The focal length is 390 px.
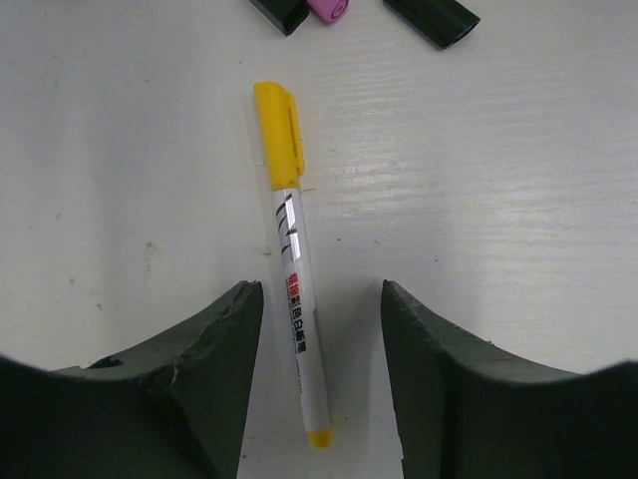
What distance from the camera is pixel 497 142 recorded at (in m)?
0.147

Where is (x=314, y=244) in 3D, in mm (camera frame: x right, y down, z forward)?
(-2, 1, 156)

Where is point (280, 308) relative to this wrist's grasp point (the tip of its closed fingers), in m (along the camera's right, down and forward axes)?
(-0.016, 0.008, 0.008)

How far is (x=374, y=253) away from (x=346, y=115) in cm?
5.6

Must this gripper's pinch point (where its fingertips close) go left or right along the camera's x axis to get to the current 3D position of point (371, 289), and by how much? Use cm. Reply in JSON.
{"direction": "right", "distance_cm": 2.0}

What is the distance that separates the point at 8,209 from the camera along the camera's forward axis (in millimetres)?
171

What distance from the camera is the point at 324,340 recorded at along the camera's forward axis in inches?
6.14

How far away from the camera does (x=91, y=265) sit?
6.58 inches

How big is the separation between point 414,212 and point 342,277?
0.038 m

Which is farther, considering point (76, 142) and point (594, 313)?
point (76, 142)

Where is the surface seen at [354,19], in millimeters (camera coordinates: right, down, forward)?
(14, -88, 152)

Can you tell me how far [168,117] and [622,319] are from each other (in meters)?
0.194

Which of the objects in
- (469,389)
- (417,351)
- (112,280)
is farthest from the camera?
(112,280)

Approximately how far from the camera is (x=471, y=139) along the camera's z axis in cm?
14.8

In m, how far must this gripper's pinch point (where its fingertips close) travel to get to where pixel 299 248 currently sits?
0.018

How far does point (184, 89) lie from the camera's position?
0.529 ft

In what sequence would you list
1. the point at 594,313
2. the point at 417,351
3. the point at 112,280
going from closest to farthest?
the point at 417,351 < the point at 594,313 < the point at 112,280

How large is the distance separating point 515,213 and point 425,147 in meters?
0.042

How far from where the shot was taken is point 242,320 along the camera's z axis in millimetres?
121

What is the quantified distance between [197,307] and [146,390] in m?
0.108

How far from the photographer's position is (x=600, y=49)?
0.142 metres

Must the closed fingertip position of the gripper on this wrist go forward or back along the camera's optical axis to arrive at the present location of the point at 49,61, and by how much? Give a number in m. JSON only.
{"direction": "forward", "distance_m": 0.019}

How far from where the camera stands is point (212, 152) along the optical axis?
0.160 metres

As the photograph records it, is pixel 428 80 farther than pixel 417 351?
Yes

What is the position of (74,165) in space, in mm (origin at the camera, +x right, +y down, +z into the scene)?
(-106, -34, 167)

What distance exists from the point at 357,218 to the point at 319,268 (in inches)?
0.99

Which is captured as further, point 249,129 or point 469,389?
point 249,129
